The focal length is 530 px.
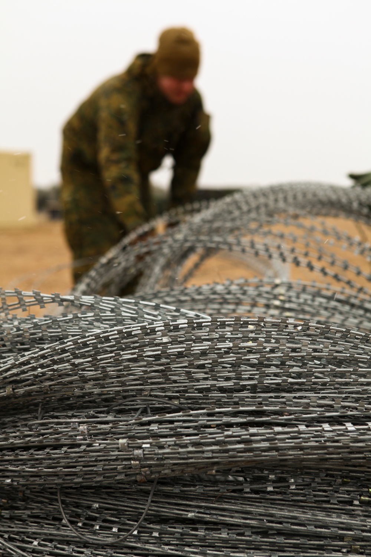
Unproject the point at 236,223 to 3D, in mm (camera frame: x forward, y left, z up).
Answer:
(2184, -212, 227)

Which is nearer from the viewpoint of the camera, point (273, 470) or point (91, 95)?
point (273, 470)

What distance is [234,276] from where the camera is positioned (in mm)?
7793

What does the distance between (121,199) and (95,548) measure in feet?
7.21

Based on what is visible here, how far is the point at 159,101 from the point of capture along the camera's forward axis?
11.6 feet

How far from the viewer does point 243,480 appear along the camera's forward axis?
3.97 ft

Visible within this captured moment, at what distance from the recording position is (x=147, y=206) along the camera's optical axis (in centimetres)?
435

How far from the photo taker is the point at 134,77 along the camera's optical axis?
11.3 feet

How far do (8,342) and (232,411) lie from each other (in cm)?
63

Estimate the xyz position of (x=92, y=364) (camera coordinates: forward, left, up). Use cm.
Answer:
(116, 20, -19)

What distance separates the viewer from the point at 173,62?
3.17m

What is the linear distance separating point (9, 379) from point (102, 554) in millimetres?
434

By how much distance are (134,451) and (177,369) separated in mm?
201

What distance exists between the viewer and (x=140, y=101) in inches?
137

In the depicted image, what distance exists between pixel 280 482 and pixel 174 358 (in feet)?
1.22

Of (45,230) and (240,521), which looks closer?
(240,521)

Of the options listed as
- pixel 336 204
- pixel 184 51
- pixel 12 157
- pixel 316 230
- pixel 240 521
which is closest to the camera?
pixel 240 521

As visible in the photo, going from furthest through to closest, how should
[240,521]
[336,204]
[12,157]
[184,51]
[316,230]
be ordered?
[12,157] → [184,51] → [336,204] → [316,230] → [240,521]

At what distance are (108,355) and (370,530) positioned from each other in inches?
26.0

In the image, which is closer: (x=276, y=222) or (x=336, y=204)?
(x=276, y=222)

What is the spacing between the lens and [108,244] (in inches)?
154

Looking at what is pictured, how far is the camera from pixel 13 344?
140 cm

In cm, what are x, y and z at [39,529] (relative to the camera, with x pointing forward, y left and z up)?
(121, 33, -57)
